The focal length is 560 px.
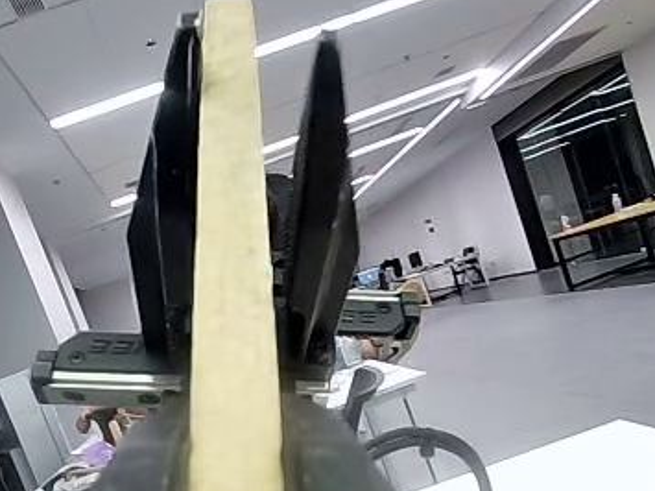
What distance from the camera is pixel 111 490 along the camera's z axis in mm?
66

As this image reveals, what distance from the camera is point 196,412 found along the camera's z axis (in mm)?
77

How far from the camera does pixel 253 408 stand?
0.08 m

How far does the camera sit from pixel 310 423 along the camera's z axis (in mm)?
79

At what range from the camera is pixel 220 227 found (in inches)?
3.94

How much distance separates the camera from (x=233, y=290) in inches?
3.58

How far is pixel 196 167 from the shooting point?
0.12m

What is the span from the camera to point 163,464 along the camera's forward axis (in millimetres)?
70

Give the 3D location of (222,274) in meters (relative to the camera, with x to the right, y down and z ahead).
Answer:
(-0.018, 0.005, 0.093)

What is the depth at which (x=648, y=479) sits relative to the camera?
2.104 ft
